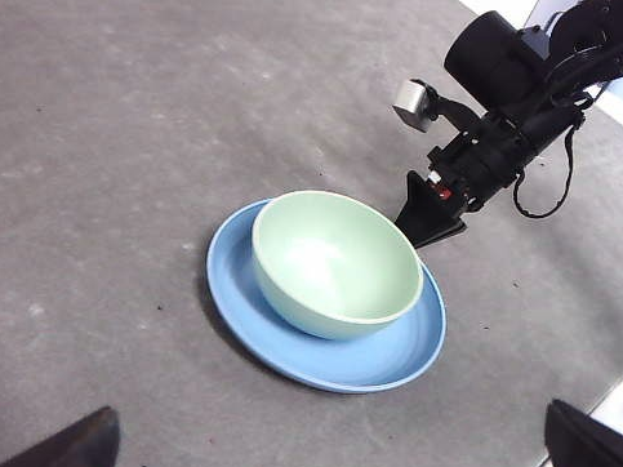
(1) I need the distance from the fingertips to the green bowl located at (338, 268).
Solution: 38.2 centimeters.
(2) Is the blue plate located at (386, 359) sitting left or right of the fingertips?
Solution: Right.
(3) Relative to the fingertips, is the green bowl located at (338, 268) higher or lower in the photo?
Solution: Higher.
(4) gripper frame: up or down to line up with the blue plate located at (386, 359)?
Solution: Down.
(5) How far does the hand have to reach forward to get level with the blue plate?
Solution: 30.2 centimeters.
